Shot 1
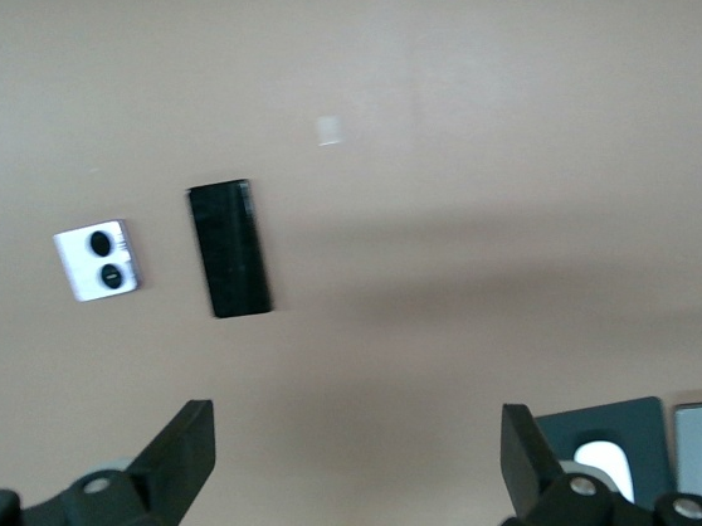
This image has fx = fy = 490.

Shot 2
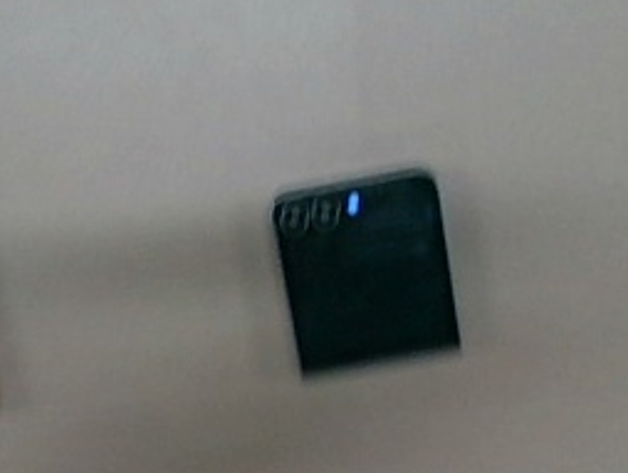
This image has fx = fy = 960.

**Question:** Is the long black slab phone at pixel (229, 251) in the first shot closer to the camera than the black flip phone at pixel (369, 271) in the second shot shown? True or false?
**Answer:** False

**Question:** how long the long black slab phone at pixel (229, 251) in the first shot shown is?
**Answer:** About 15.6 cm

